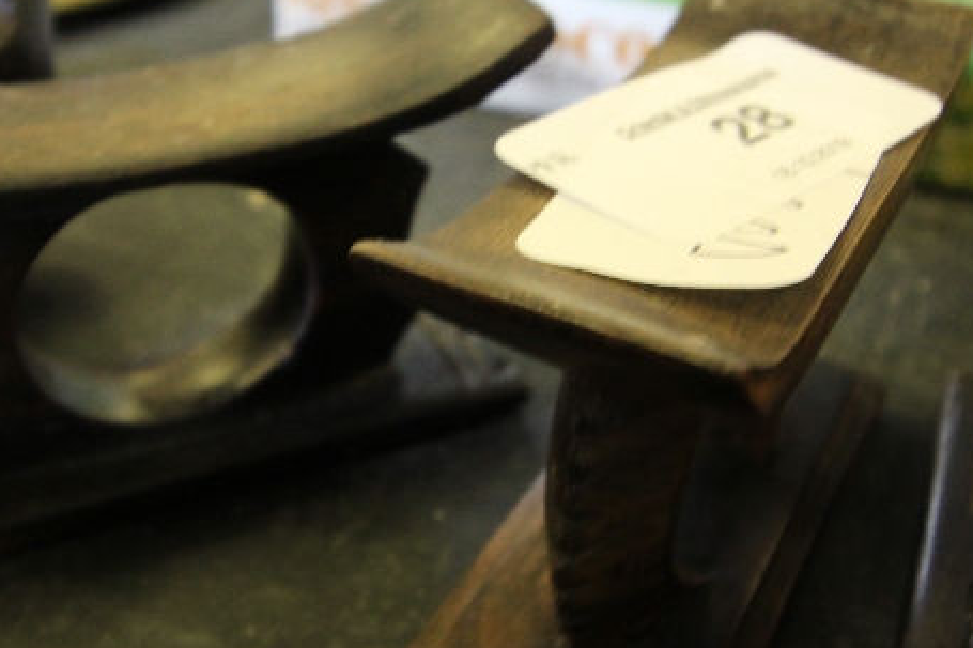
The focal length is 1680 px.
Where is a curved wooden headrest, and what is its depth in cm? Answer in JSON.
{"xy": [101, 114], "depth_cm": 26.3}
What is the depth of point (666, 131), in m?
0.248
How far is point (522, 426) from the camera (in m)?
0.311
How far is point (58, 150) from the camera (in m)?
0.253
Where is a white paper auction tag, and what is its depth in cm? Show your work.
Pixel: (719, 135)
Opposite edges: (510, 165), (937, 97)
Span in pixels = sqrt((937 - 510)^2 + (165 - 97)^2) = 432 px
Actual span: about 6.4 cm
Distance = focal length * actual span / span in pixels = 1680 * 6.4 / 432 = 24.9 cm
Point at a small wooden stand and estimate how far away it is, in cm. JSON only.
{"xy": [651, 475], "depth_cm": 23.2}
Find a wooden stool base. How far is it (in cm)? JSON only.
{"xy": [127, 469], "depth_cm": 28.8}
